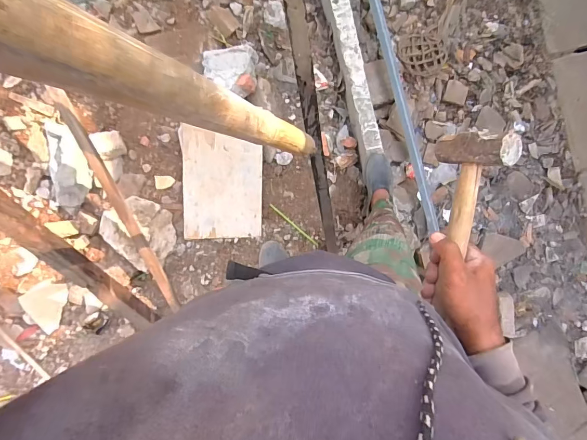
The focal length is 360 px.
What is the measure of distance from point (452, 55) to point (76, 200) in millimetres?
1759

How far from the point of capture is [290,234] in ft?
4.76

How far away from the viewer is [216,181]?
144.9cm

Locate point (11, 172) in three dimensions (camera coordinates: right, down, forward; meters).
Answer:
(-0.994, -0.169, 1.405)

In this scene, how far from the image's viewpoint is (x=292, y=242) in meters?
1.44

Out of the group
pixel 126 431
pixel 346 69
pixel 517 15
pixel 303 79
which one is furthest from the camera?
pixel 517 15

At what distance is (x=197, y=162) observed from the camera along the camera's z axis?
144.0cm

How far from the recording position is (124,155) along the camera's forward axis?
1495 mm

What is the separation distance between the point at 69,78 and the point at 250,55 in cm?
118.5

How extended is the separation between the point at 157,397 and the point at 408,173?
64.75 inches

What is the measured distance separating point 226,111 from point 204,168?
3.439ft

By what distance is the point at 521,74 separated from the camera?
171.3 centimetres

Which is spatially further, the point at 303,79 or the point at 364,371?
the point at 303,79

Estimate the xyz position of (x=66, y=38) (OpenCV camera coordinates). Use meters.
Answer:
(-0.133, -0.107, 0.229)

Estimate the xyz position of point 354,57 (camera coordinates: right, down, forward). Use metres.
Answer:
(0.236, -0.612, 1.329)

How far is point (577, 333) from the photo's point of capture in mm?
1839

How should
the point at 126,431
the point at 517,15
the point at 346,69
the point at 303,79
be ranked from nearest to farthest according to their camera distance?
the point at 126,431
the point at 303,79
the point at 346,69
the point at 517,15

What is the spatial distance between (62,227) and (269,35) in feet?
3.55

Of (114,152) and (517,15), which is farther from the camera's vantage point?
(517,15)

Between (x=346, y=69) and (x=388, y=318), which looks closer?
(x=388, y=318)

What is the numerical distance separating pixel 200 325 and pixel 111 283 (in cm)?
96.6

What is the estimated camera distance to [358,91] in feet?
4.40

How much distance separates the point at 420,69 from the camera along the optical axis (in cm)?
169.1
